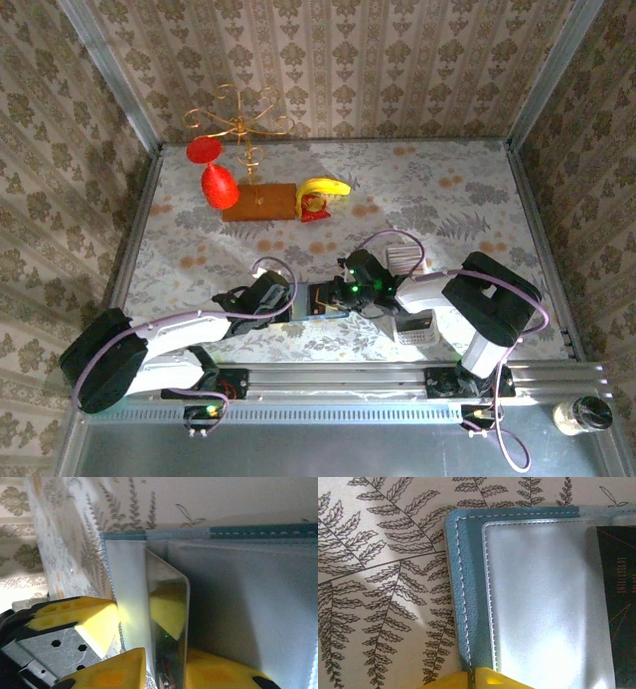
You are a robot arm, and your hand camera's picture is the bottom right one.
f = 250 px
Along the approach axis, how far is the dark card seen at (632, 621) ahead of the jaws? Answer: Approximately 2.2 cm.
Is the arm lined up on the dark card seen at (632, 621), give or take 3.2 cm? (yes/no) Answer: No
